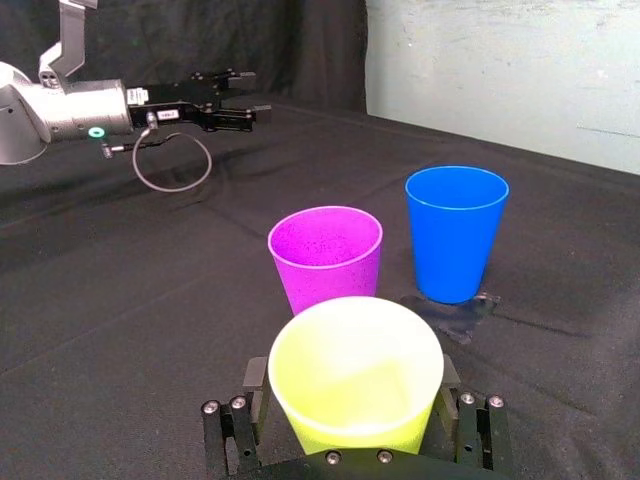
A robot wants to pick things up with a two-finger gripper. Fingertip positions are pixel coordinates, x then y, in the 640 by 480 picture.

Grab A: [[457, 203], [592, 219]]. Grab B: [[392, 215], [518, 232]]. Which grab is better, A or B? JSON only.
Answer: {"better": "B", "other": "finger_hits_object"}

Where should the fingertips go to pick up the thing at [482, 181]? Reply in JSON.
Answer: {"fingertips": [[389, 220], [518, 230]]}

